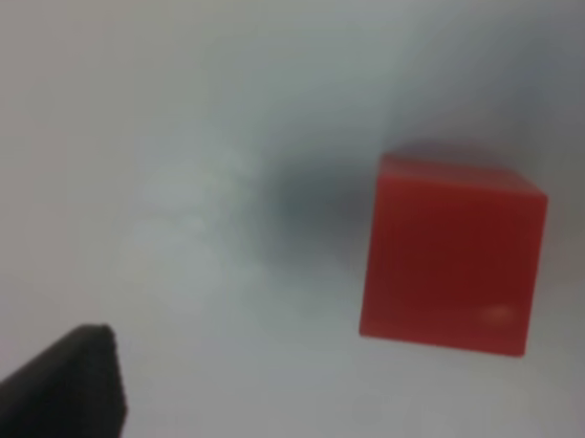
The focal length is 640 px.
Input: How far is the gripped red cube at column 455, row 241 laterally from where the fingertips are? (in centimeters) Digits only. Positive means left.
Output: -2.5
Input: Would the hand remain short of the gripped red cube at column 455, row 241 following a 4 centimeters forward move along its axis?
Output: No.
